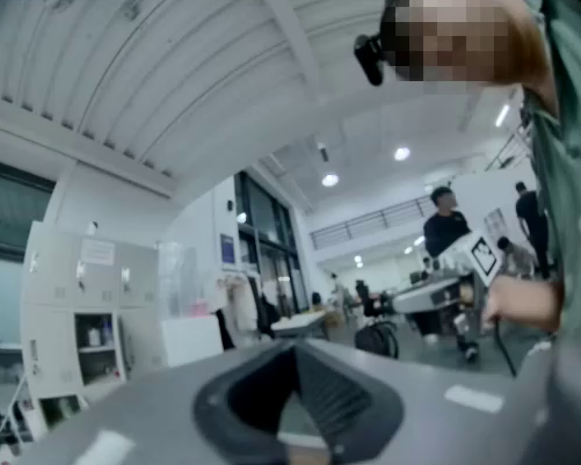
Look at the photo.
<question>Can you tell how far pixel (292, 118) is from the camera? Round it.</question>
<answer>Roughly 1.4 meters from the viewpoint.</answer>
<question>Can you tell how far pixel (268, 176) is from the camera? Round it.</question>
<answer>Roughly 5.2 meters from the viewpoint.</answer>
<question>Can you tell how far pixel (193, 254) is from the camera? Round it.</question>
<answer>Roughly 1.6 meters from the viewpoint.</answer>
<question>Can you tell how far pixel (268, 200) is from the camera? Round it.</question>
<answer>Roughly 5.6 meters from the viewpoint.</answer>
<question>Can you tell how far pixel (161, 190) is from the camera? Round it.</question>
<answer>Roughly 1.7 meters from the viewpoint.</answer>
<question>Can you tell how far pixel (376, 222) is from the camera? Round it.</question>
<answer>Roughly 5.6 meters from the viewpoint.</answer>
